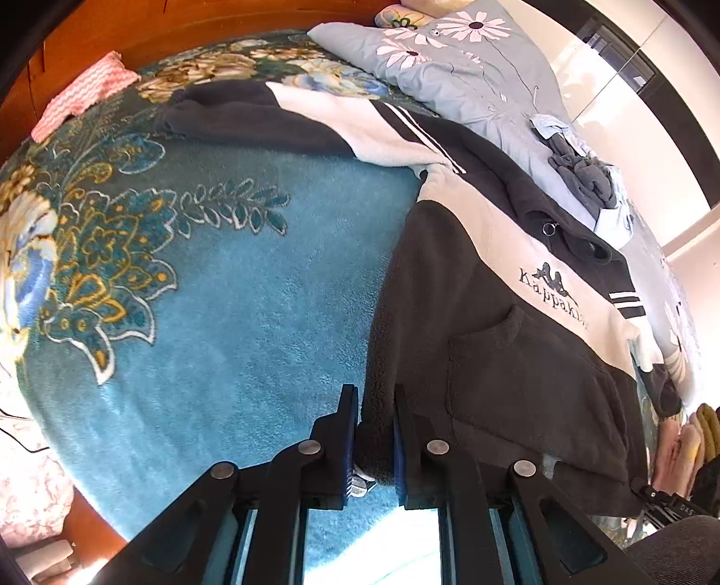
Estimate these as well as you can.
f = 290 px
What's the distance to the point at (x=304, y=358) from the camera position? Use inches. 6.7 inches
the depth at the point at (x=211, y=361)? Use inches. 5.9 inches
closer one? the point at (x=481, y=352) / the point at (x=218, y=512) the point at (x=218, y=512)
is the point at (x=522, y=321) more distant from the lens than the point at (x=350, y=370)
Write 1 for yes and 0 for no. 1
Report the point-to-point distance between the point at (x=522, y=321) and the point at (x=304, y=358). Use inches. 7.2 inches
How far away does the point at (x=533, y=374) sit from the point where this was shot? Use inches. 7.5 inches
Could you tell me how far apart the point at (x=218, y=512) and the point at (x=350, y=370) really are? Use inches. 5.3 inches
